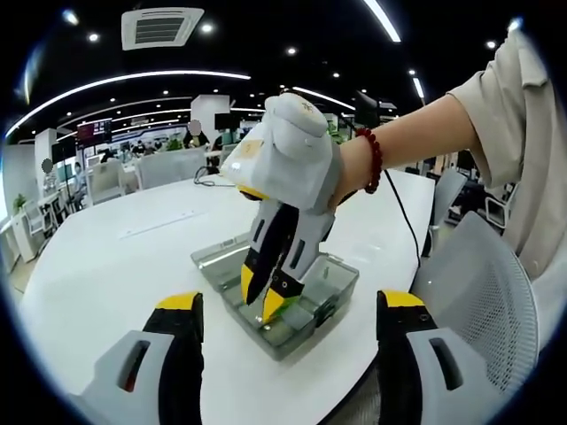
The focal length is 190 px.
Say whether the point at (x=286, y=197) is located less than 0.3 m from the camera that shot this.
1. Yes
2. No
1
Say whether the point at (x=182, y=254) is located less than 0.2 m from the camera that shot this.
1. No
2. Yes
1
Say whether the point at (x=168, y=245) is located less than 0.9 m from the camera that shot this.
1. Yes
2. No
1
Say whether the point at (x=183, y=126) is located less than 2.2 m from the camera that shot this.
1. Yes
2. No
2
Say whether the point at (x=203, y=173) is located less than 0.43 m from the camera that shot this.
1. No
2. Yes
1
Say whether the point at (x=312, y=214) is located less than 0.062 m from the camera that shot this.
1. Yes
2. No
2
For the log: distance between the point at (x=203, y=173) and the point at (x=182, y=254)?
1. 0.82 m
2. 1.27 m
3. 0.53 m
1
Distance of the point at (x=422, y=91) from the lens?
1. 1.68 m
2. 6.00 m
3. 3.18 m
3
